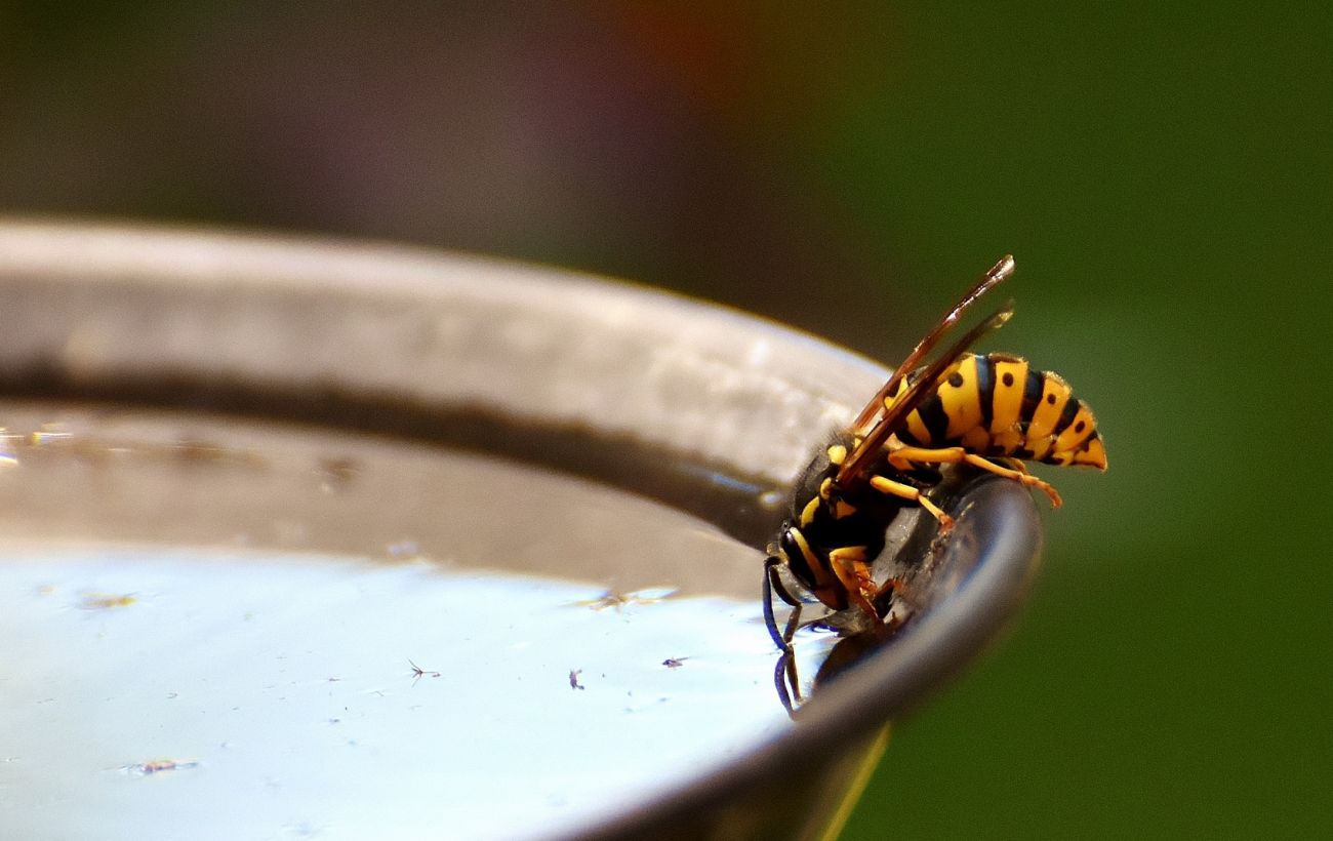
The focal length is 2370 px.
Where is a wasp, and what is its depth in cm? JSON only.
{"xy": [916, 456], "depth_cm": 8.0}
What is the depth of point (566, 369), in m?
0.09
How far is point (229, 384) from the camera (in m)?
0.10
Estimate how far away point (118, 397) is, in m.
0.10
